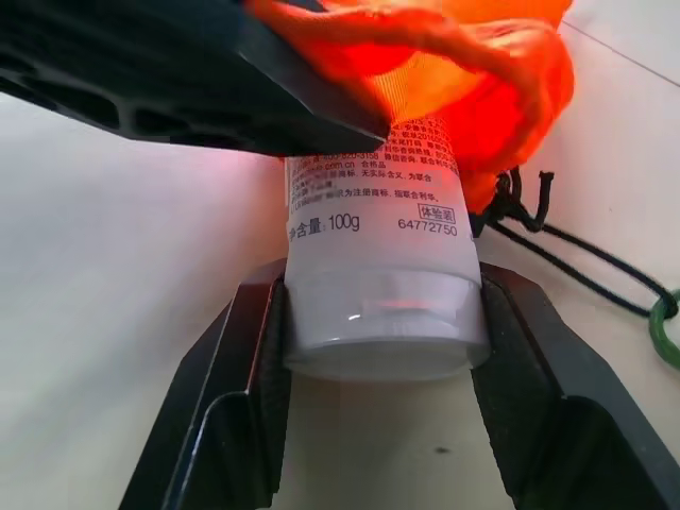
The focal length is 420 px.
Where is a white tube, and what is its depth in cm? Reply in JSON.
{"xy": [374, 265], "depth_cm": 7.4}
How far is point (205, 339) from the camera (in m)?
0.067
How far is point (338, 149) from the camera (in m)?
0.071
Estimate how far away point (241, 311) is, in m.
0.072
